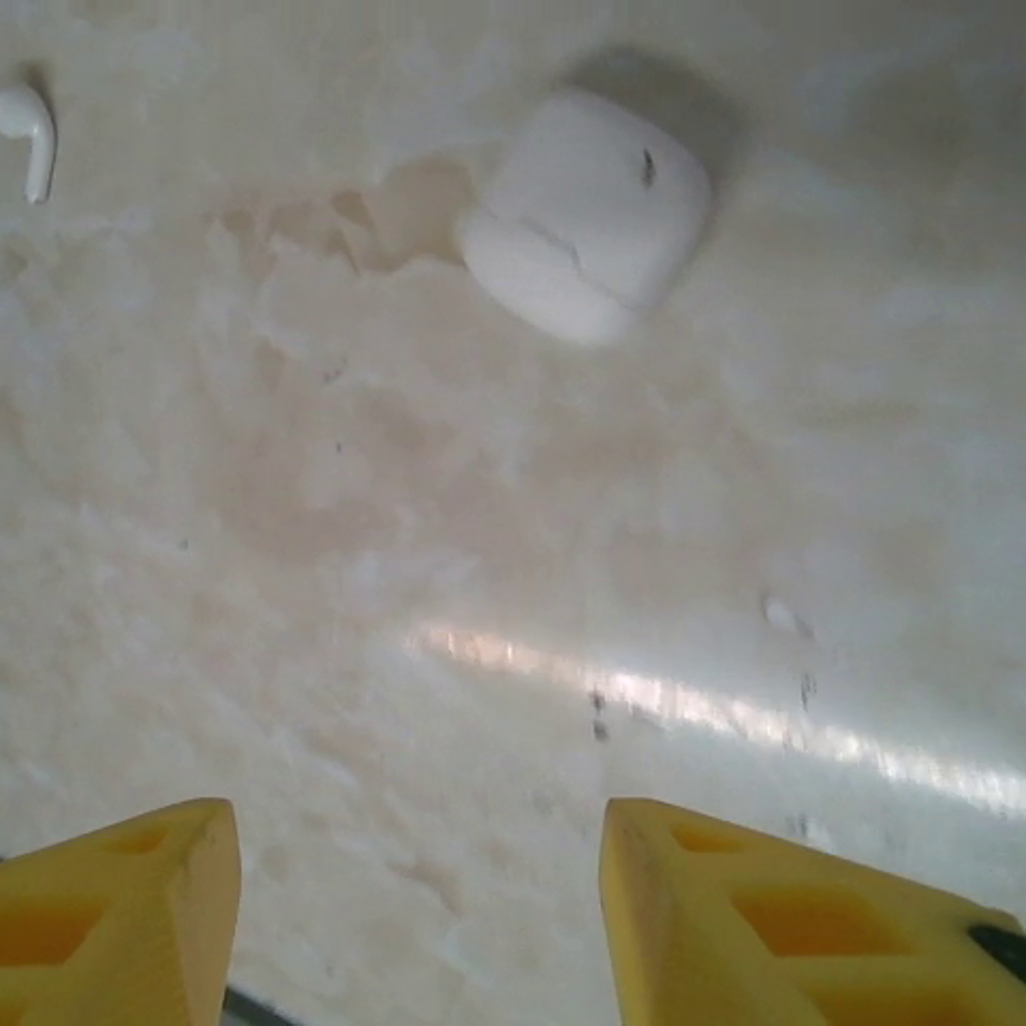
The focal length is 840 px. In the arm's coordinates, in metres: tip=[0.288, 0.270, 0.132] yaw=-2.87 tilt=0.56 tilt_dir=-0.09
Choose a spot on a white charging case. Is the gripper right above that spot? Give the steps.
White charging case: pixel (588, 223)
Spot straight below the gripper: (680, 556)
Offset right in the picture ≈ -0.018 m
Offset up in the picture ≈ 0.072 m
Picture right, in the arm's axes = (cos(yaw), sin(yaw)) = (cos(-2.87), sin(-2.87)) = (-0.963, -0.268)
Picture up, in the arm's axes = (-sin(yaw), cos(yaw)) = (0.268, -0.963)
Move = offset right · picture right + offset up · picture up = -0.018 · (-0.963, -0.268) + 0.072 · (0.268, -0.963) = (0.037, -0.065) m
Target = tip + move = (0.288, 0.270) + (0.037, -0.065) = (0.325, 0.205) m
Distance to move = √(0.037² + (-0.065)²) = 0.075 m
Lined up (within 0.02 m)? 0.075 ≥ 0.02, so no
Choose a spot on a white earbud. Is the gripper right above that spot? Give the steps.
White earbud: pixel (18, 112)
Spot straight below the gripper: (680, 556)
Offset right in the picture ≈ -0.197 m
Offset up in the picture ≈ 0.111 m
Picture right, in the arm's axes = (cos(yaw), sin(yaw)) = (cos(-2.87), sin(-2.87)) = (-0.963, -0.268)
Picture up, in the arm's axes = (-sin(yaw), cos(yaw)) = (0.268, -0.963)
Move = offset right · picture right + offset up · picture up = -0.197 · (-0.963, -0.268) + 0.111 · (0.268, -0.963) = (0.219, -0.054) m
Target = tip + move = (0.288, 0.270) + (0.219, -0.054) = (0.507, 0.216) m
Distance to move = √(0.219² + (-0.054)²) = 0.226 m
Lined up (within 0.02 m)? 0.226 ≥ 0.02, so no
